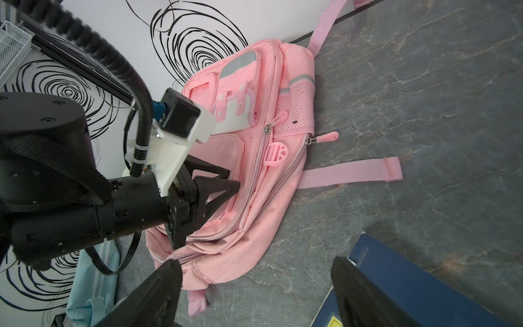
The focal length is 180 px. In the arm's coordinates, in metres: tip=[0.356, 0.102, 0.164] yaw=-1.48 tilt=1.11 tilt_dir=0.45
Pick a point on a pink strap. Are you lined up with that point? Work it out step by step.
Pink strap: pixel (373, 169)
Where the gripper would land if lowered vertically: (333, 271)
Offset right in the image ≈ 0.067 m
Offset up in the image ≈ 0.098 m
Image right, in the arm's axes = (cos(yaw), sin(yaw)) = (cos(-1.48), sin(-1.48)) = (0.091, -0.996)
Image up, in the arm's axes = (-sin(yaw), cos(yaw)) = (0.996, 0.091)
Move = offset right × image right + offset up × image up = 0.067 × (0.091, -0.996) + 0.098 × (0.996, 0.091) = (0.104, -0.058) m
Goal = tip + move = (0.356, 0.102) + (0.104, -0.058) = (0.460, 0.044) m
Length of the move = √(0.104² + (-0.058)²) = 0.119 m
Lined up (within 0.02 m)? 0.119 ≥ 0.02, so no
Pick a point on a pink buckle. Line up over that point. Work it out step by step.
Pink buckle: pixel (276, 152)
Where the gripper would land if lowered vertically: (333, 271)
Offset right in the image ≈ -0.036 m
Offset up in the image ≈ 0.136 m
Image right, in the arm's axes = (cos(yaw), sin(yaw)) = (cos(-1.48), sin(-1.48)) = (0.091, -0.996)
Image up, in the arm's axes = (-sin(yaw), cos(yaw)) = (0.996, 0.091)
Move = offset right × image right + offset up × image up = -0.036 × (0.091, -0.996) + 0.136 × (0.996, 0.091) = (0.132, 0.048) m
Goal = tip + move = (0.356, 0.102) + (0.132, 0.048) = (0.488, 0.150) m
Length of the move = √(0.132² + 0.048²) = 0.140 m
Lined up already (within 0.02 m)? 0.140 ≥ 0.02, so no
